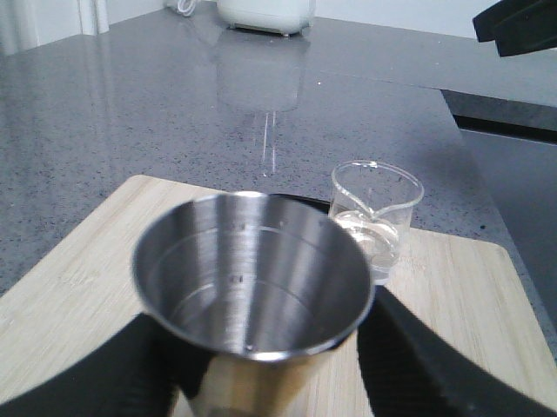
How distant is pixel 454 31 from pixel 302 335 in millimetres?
1273

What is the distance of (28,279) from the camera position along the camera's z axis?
22.8cm

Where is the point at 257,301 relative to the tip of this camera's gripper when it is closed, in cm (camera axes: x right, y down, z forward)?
(-0.6, -0.2, 0.6)

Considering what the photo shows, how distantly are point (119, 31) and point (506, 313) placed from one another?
0.784m

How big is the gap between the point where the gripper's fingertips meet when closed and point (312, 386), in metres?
0.094

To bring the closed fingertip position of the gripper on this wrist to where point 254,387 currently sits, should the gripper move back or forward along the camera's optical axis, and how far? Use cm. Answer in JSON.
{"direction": "back", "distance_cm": 3.7}

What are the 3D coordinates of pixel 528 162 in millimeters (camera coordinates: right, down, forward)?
(428, -50, 742)

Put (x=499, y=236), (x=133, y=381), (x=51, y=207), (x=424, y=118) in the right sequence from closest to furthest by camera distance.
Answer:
(x=133, y=381) < (x=51, y=207) < (x=499, y=236) < (x=424, y=118)

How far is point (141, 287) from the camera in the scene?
0.087m

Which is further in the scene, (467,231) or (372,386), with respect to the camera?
(467,231)

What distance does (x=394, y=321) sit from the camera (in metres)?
0.092

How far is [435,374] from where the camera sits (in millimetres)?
74

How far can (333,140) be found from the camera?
47.8cm

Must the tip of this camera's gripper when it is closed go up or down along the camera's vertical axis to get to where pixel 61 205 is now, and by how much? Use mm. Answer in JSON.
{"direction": "up", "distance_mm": 23}

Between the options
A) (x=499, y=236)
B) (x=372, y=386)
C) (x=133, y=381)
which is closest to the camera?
(x=133, y=381)

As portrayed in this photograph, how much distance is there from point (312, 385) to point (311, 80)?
0.550 meters

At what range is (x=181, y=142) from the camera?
427 mm

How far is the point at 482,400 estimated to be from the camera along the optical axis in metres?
0.066

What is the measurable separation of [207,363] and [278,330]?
1.76 inches

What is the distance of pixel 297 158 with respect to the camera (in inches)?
16.85

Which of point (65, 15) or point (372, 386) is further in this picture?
point (65, 15)

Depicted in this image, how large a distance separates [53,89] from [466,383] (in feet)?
1.821

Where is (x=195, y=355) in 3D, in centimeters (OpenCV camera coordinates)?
(-1.5, 3.0, 7.8)

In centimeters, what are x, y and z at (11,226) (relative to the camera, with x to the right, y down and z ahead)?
(-17.8, 2.4, 28.9)

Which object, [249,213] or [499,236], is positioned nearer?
[249,213]

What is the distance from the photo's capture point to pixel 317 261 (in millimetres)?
112

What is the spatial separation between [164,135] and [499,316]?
13.23 inches
